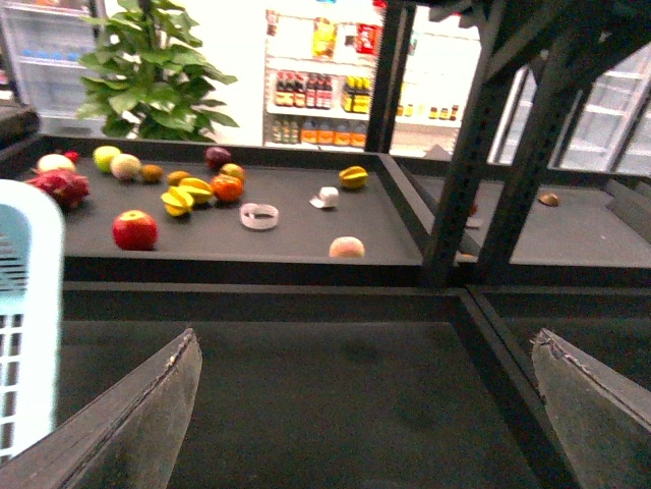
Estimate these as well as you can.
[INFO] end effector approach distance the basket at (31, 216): 6 inches
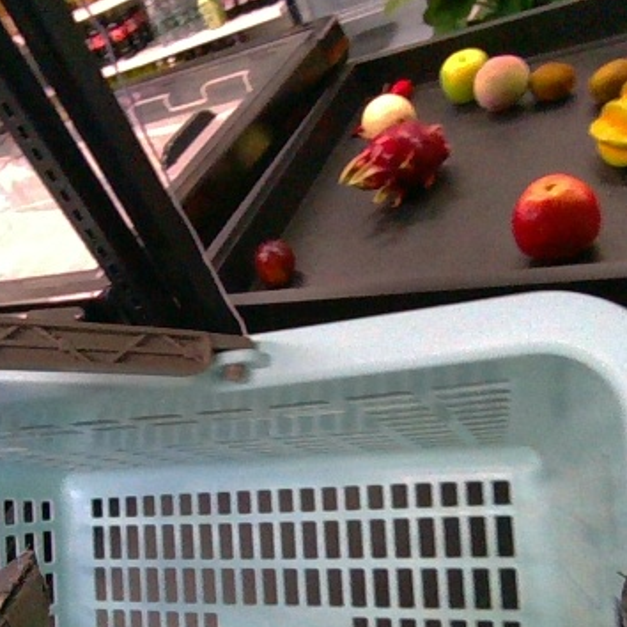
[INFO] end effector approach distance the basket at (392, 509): 9 inches
